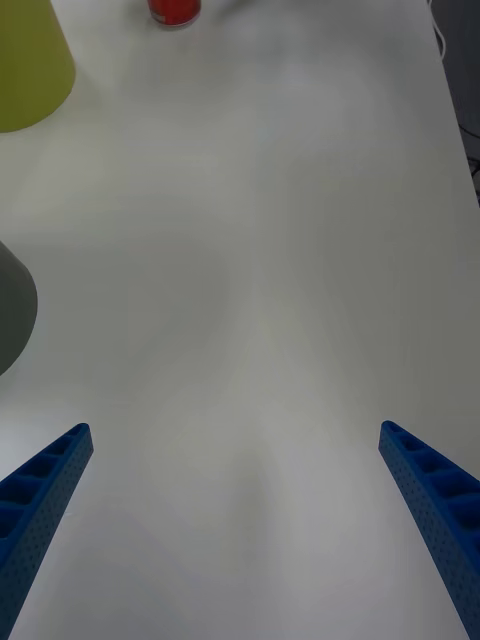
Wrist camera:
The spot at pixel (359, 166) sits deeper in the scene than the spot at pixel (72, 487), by 25.6 centimeters.
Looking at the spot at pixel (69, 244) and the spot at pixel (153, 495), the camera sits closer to the spot at pixel (153, 495).
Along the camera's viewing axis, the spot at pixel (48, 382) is 35.8 centimeters out.
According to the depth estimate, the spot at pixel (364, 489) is 30.7 centimeters from the camera.
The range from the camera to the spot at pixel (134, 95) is 45.4 centimeters.
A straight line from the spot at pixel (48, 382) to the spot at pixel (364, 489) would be 28.8 centimeters long.
